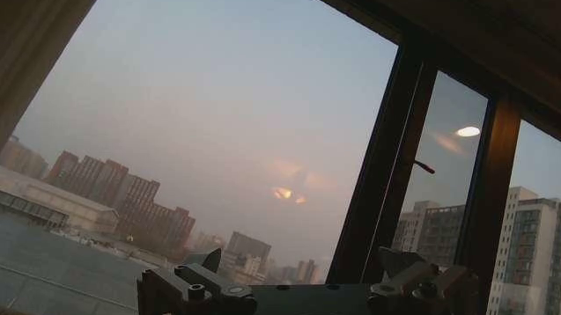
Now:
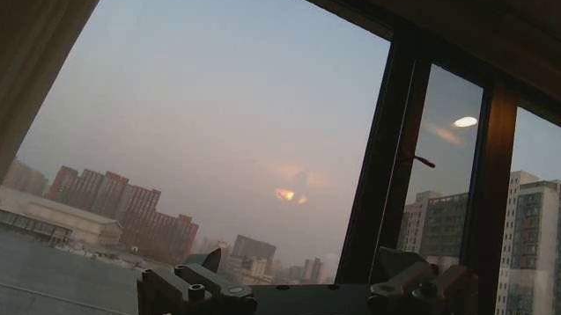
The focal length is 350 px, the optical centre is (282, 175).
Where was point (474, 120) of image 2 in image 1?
[476, 131]
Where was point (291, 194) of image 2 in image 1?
[288, 192]
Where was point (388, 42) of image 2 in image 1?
[396, 46]
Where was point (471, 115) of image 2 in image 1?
[474, 125]
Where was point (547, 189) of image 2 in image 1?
[546, 207]
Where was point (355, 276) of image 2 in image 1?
[347, 280]
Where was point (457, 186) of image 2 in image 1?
[456, 196]
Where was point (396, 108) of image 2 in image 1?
[400, 114]
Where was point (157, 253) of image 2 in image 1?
[151, 244]
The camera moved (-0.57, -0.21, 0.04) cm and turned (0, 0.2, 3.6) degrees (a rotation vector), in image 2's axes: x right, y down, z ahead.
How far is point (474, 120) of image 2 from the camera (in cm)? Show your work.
Match in image 1: (476, 131)
Lens distortion: small
Without the rotation = (476, 131) rotated by (0, -0.2, -3.6) degrees = (471, 119)
Disparity in x = 471 − 474 = -3 px, too small to triangulate
Estimated depth ≈ 105.4 cm
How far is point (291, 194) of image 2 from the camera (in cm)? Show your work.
Match in image 1: (288, 192)
Lens distortion: small
Without the rotation = (288, 192) rotated by (0, -0.2, -3.6) degrees = (288, 192)
Disparity in x = 288 − 291 = -3 px, too small to triangulate
Estimated depth ≈ 90.0 cm
